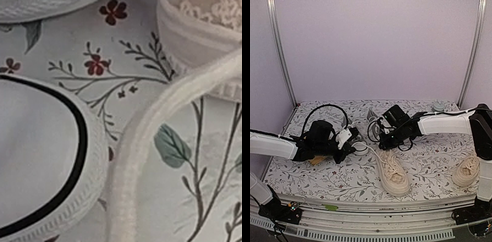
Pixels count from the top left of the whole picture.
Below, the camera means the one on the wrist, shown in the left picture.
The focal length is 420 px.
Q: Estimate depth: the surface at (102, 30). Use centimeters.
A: roughly 23.2 centimeters
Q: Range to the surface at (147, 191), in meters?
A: roughly 0.197 meters
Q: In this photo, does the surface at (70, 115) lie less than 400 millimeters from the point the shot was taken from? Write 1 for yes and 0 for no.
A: 1
